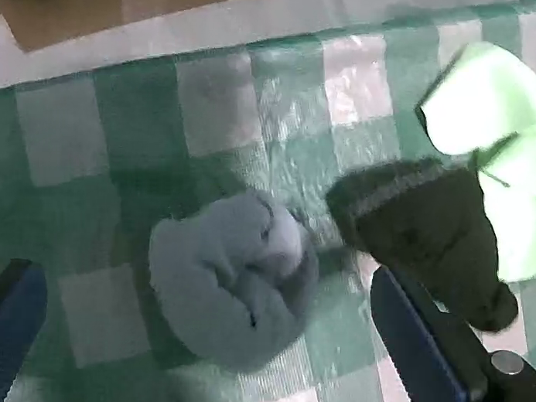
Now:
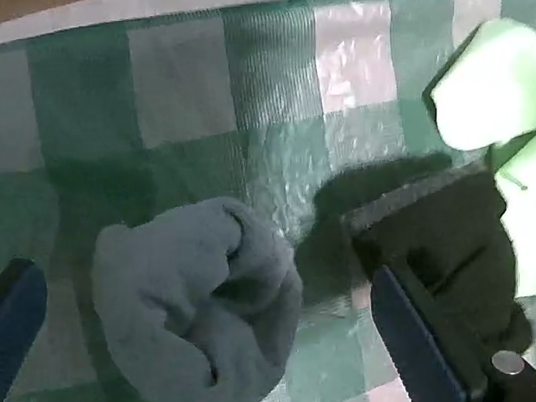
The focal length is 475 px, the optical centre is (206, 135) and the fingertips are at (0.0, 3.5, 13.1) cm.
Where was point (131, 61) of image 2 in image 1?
[178, 88]
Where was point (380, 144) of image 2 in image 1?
[380, 150]
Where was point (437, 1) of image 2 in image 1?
[425, 30]
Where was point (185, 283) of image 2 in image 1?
[229, 256]
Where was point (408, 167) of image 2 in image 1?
[403, 168]
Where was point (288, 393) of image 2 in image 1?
[309, 359]
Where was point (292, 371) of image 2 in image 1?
[312, 339]
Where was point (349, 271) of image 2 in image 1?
[356, 252]
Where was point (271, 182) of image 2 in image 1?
[291, 183]
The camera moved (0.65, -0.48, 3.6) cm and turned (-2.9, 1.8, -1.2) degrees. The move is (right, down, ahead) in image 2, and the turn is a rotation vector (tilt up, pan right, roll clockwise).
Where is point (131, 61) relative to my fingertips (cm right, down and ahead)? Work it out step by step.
Match in image 1: (178, 88)
Lens distortion: small
Without the rotation = (178, 88) rotated by (2.9, -1.8, 1.2) degrees = (164, 63)
Disparity in x = 164 - 131 = 33 px
Pixels from centre = 164 - 206 = -42 px
Depth = (focal length × move right - pixels from centre × move ahead) / disparity = (475 × 0.65 - (-42) × 3.6) / 33 = (308.75 - (-151.2)) / 33 = 459.95 / 33 = 13.9 cm
Right of the camera = (x - centre x) × depth / focal length = (131 - 206) × 13.9 / 475 = -2.2 cm
Down from the camera = (y - centre y) × depth / focal length = (61 - 135) × 13.9 / 475 = -2.2 cm
From the fingertips = (right, down, depth) - fingertips = (-2.2, -2.2, 13.9) - (0.0, 3.5, 13.1) = (-2.2, -5.7, 0.8) cm
Between the fingers? no
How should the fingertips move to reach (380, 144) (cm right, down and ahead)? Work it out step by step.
Match in image 1: (380, 150)
Lens distortion: too large to triangulate
Depth by eye ≈ 15.6 cm
Right of the camera ≈ 6.0 cm
Down from the camera ≈ 0.3 cm
From the fingertips = (right, down, depth) - fingertips = (6.0, 0.3, 15.6) - (0.0, 3.5, 13.1) = (6.0, -3.2, 2.5) cm
Between the fingers? no
